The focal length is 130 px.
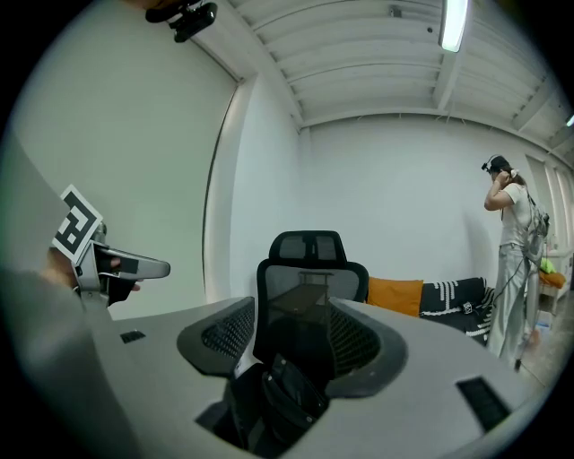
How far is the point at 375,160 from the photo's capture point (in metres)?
1.394

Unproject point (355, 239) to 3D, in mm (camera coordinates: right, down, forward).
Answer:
(745, 108, 1444)

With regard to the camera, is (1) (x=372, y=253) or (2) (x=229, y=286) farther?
(1) (x=372, y=253)

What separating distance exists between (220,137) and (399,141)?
78.95 inches

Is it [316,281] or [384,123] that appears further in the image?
[384,123]

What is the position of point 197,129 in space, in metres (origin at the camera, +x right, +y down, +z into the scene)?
(-0.582, -0.639, 0.644)

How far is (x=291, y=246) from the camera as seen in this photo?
669 millimetres

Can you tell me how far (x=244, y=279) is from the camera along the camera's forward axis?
2.428 feet

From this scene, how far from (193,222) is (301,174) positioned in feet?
4.812

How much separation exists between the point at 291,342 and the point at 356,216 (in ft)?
4.539

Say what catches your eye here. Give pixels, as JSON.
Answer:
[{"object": "bag", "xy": [285, 394]}, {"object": "person", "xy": [513, 261]}]

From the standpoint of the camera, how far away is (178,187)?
591mm

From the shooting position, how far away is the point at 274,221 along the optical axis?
1.082 m

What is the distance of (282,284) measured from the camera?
0.655 m

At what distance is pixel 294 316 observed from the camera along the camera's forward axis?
1.879ft

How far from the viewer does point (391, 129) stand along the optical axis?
129.6 cm

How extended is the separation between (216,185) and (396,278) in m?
1.847
